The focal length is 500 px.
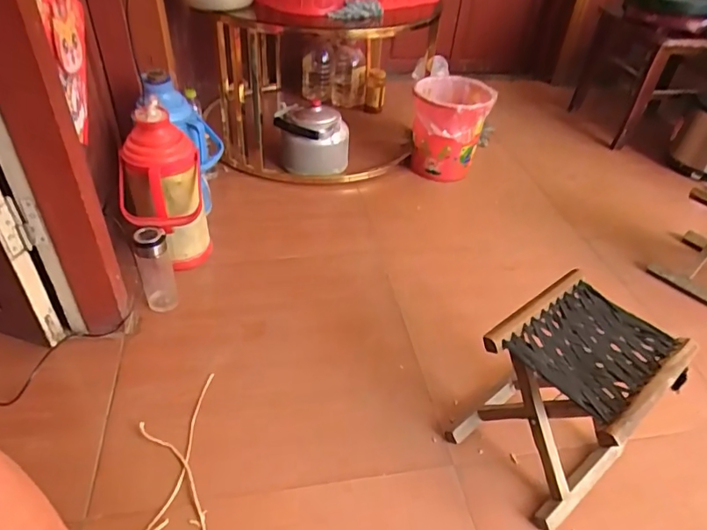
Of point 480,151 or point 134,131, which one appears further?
point 480,151

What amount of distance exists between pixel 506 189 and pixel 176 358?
102.2 centimetres

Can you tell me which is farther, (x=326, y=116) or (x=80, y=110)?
(x=326, y=116)

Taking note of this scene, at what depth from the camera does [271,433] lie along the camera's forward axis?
89.5 centimetres

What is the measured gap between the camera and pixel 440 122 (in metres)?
1.431

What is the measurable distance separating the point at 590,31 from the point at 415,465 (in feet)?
7.042

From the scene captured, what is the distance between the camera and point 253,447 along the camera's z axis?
87.6cm

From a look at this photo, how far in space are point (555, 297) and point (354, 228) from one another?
643mm

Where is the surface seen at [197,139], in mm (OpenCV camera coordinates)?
(-369, -298, 1193)

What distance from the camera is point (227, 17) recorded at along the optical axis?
1161mm

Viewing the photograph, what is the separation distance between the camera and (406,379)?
3.252 ft

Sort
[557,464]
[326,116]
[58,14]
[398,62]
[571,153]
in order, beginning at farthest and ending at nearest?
[398,62]
[571,153]
[326,116]
[58,14]
[557,464]

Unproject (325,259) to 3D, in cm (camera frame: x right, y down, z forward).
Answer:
(-7.0, -1.4, 127.7)

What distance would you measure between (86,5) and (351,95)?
105.9 cm

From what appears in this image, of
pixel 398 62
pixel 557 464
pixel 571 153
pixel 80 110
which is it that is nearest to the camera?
pixel 557 464

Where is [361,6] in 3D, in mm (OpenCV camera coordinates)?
(23, -698, 1362)

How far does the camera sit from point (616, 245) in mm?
1302

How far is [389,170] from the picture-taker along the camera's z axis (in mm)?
1597

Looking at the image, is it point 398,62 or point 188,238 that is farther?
point 398,62

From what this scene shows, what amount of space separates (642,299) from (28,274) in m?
1.313

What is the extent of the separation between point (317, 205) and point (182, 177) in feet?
1.610

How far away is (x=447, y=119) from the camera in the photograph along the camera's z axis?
1431mm

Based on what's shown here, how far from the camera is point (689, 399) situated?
0.998 meters
